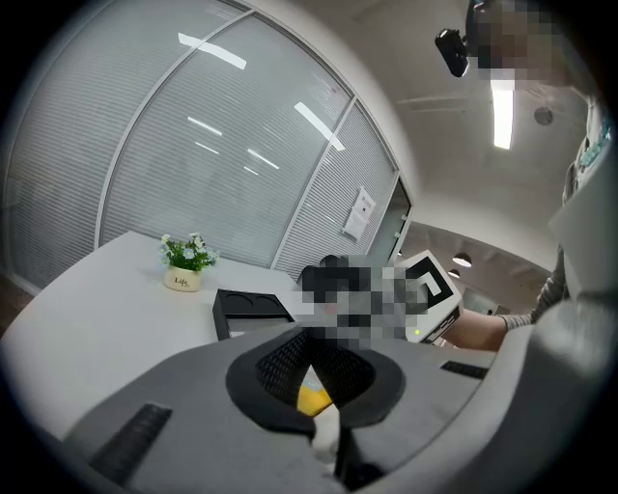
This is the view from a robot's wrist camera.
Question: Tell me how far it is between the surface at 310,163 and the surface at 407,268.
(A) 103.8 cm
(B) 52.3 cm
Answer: A

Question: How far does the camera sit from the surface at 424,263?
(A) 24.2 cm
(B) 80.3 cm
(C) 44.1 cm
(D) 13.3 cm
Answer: D

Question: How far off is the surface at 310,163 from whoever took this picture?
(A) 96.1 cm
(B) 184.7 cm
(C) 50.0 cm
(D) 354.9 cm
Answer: A

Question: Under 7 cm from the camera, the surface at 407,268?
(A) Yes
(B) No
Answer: B

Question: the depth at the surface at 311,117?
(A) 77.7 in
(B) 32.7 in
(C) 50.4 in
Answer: B

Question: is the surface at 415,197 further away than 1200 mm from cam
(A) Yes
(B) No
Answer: A

